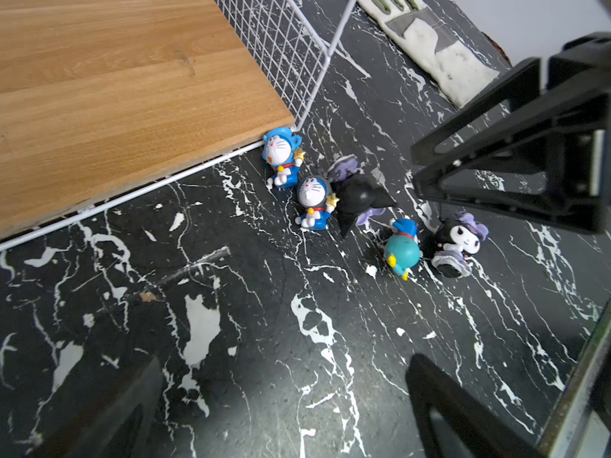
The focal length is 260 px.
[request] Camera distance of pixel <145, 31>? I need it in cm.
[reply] 21.6 cm.
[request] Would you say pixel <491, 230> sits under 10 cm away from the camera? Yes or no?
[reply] No.
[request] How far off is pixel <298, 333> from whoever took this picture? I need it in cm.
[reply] 19.2 cm.
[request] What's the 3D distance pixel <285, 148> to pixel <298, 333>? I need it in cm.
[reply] 13.6 cm.
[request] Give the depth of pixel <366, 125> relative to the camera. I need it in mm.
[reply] 298 mm.
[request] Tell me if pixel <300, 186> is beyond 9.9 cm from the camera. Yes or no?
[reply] Yes.
